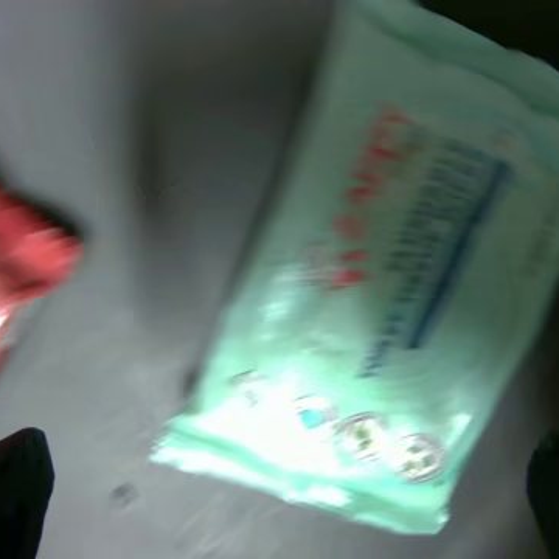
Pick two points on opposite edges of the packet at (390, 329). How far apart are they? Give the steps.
Real span ~ 12.7 cm
Edges: (316, 505), (509, 52)
Apparent span = sqrt((509 - 316)**2 + (505 - 52)**2) = 492 px
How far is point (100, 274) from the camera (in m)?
0.145
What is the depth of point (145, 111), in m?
0.136
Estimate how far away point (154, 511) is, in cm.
16.2
